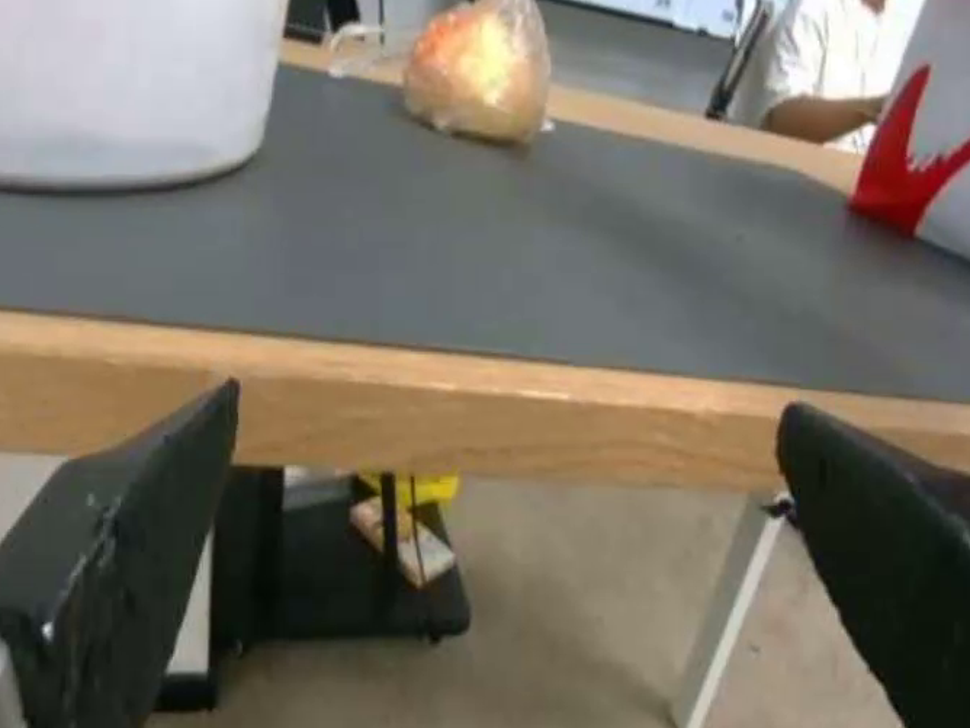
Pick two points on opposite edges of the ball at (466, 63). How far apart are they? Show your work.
Real span: about 9.4 cm
Endpoints: (405, 63), (549, 63)
Span in the image = 549 - 405 = 144 px
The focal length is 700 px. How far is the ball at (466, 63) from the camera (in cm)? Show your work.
Distance from the camera = focal length * real span / span in the image = 700 * 9.4 / 144 = 45.7 cm
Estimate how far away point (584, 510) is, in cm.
167.1
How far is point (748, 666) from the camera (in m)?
1.402
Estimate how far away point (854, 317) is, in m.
0.329
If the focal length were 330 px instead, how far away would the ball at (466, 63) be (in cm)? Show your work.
Distance from the camera = focal length * real span / span in the image = 330 * 9.4 / 144 = 21.5 cm
